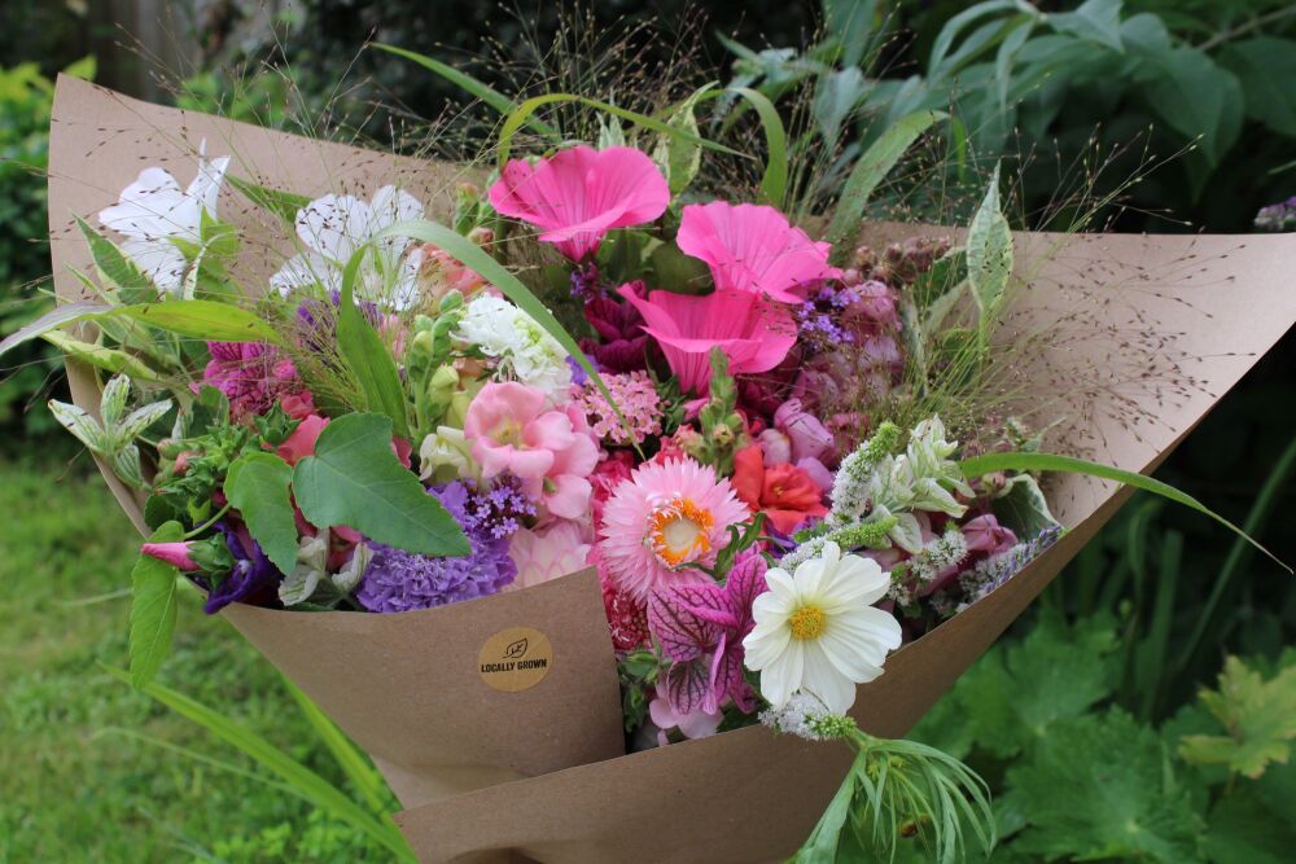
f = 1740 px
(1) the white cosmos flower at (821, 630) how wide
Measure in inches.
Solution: 2.7 in
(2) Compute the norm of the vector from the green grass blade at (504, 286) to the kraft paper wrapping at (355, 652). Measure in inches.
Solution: 6.4 in
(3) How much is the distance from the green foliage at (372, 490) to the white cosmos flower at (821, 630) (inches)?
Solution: 7.3 in
